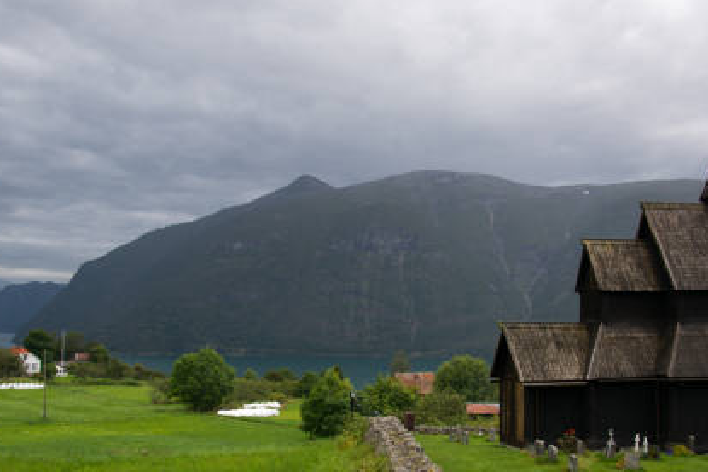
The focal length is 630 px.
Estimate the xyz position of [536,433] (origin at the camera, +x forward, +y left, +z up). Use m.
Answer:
(28.04, -8.24, -8.91)

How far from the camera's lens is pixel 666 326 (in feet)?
96.7

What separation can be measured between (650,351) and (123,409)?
1688 inches

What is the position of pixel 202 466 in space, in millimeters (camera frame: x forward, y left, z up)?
(15373, 3677, -5596)

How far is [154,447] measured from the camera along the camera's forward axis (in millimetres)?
23912

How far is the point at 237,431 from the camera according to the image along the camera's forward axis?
39479 millimetres

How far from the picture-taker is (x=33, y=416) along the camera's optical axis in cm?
4246

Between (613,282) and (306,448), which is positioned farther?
(613,282)

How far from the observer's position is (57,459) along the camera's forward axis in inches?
645

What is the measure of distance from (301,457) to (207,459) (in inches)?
128

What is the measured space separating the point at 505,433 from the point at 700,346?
9.76 m

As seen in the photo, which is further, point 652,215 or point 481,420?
point 481,420

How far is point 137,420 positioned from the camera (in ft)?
145

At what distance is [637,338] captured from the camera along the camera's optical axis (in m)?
29.3

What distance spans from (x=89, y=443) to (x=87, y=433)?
8.78 meters

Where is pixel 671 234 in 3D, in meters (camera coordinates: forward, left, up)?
(30.71, -15.69, 0.09)

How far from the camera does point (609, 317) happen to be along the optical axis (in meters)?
29.6

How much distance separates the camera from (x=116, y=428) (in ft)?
125

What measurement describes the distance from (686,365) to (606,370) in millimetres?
3398

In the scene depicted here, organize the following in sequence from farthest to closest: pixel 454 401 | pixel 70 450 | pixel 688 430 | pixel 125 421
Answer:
pixel 454 401 → pixel 125 421 → pixel 688 430 → pixel 70 450

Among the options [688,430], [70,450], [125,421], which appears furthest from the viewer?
[125,421]

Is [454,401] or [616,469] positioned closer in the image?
[616,469]

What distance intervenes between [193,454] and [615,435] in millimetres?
19340
